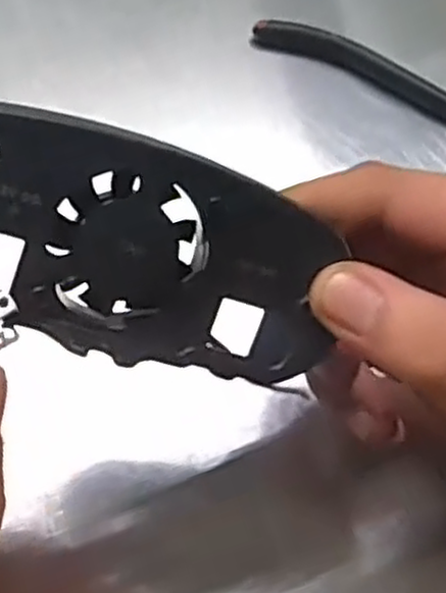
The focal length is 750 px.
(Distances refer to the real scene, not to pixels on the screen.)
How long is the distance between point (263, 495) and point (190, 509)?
0.106 feet

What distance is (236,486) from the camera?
1.121 ft

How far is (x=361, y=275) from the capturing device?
18.1cm

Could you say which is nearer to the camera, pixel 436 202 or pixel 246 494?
pixel 436 202

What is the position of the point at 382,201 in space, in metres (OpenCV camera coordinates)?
(0.041, -0.025, 0.197)

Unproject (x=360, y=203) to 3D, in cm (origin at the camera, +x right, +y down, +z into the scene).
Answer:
(3.5, -2.4, 19.7)

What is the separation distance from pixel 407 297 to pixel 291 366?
32 millimetres

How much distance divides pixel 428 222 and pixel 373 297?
30mm

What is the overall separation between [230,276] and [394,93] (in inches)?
7.71

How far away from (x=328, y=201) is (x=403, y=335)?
0.137 ft

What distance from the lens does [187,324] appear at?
0.601ft

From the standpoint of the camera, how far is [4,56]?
0.337m

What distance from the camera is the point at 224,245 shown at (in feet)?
0.588

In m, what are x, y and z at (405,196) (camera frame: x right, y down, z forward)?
(0.047, -0.026, 0.198)

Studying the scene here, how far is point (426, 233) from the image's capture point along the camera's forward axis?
19.6cm

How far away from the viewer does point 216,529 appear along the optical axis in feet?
1.097

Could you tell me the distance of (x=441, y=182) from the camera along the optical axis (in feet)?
0.659

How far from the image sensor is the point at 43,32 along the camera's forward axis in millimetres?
346

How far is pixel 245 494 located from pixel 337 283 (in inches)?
7.23
